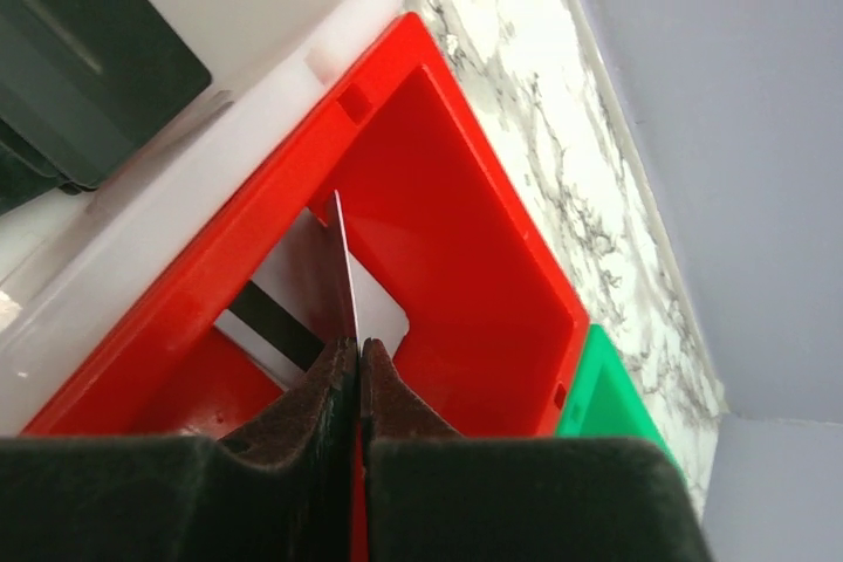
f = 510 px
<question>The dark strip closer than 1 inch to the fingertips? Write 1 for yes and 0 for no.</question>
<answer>0</answer>
